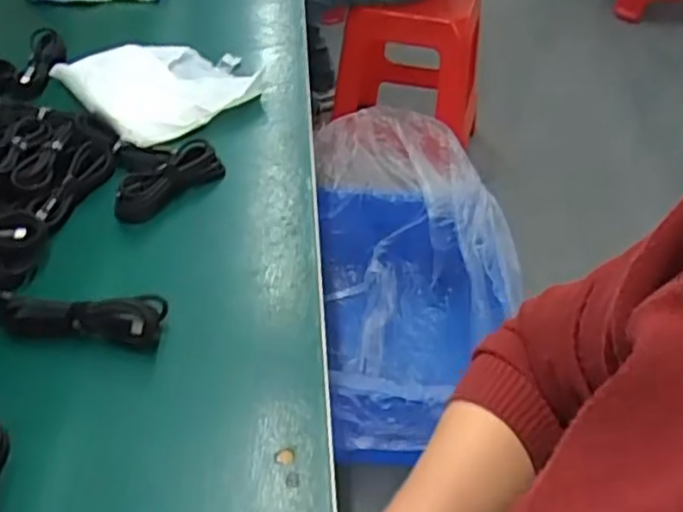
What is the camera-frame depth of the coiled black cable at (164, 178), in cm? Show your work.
Edge pixels: (114, 211), (216, 152)
Physical span across the line of sight ≈ 10.5 cm
Span in the image = √((216 - 114)² + (211 - 152)²) = 118 px
Focal length ≈ 680 px
Depth = focal length · physical span / span in the image = 680 · 10.5 / 118 = 60.5 cm
